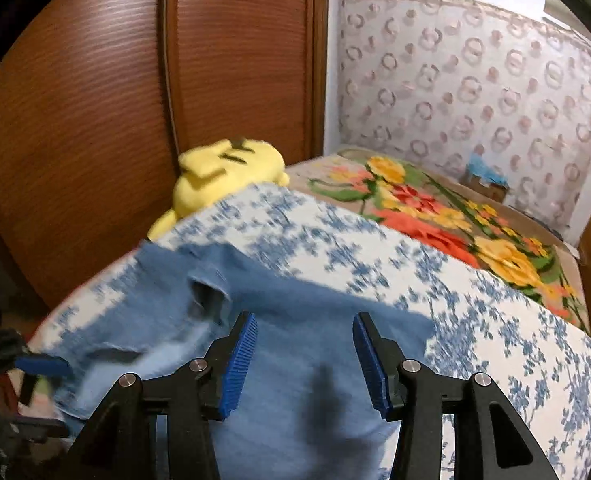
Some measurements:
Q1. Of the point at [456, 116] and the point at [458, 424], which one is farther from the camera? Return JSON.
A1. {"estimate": "point at [456, 116]"}

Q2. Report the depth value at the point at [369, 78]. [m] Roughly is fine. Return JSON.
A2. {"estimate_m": 1.6}

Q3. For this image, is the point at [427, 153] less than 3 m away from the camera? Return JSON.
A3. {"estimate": true}

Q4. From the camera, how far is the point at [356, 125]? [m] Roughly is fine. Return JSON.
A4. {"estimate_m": 1.8}

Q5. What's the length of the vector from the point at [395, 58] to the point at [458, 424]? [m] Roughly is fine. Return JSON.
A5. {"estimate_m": 2.0}

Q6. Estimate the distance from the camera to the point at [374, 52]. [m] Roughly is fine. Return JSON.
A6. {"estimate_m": 1.5}

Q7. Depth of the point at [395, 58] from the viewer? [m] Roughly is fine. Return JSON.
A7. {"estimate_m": 1.4}

